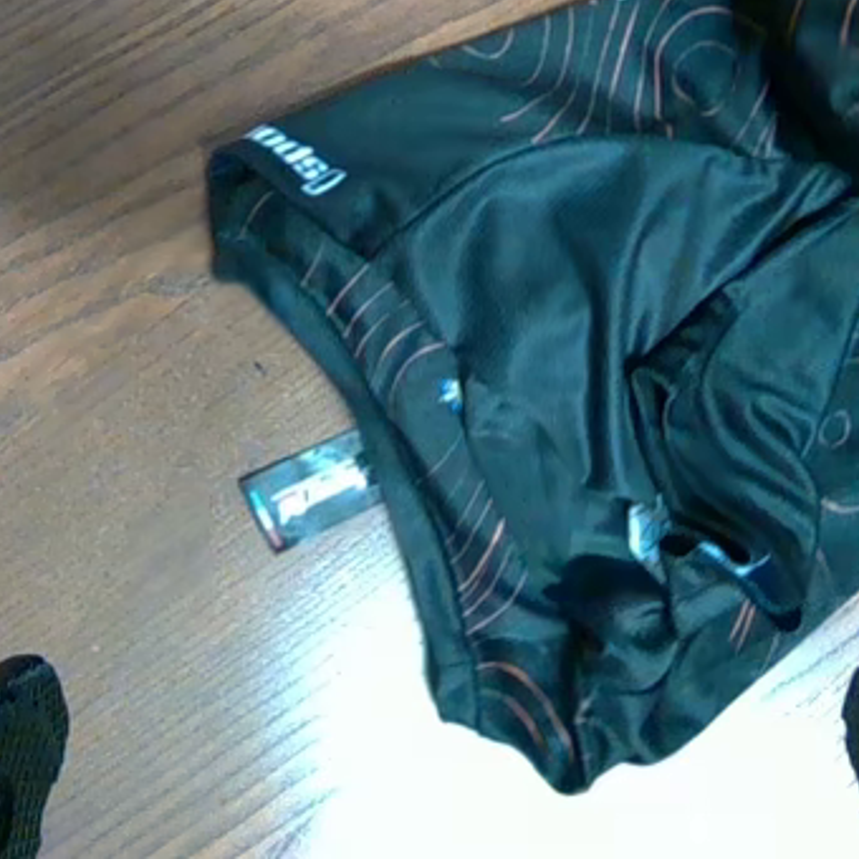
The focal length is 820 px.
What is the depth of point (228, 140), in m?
0.304
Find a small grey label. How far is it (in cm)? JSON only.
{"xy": [306, 496], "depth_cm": 30.6}
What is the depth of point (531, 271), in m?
0.309
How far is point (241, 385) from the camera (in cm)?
30.3
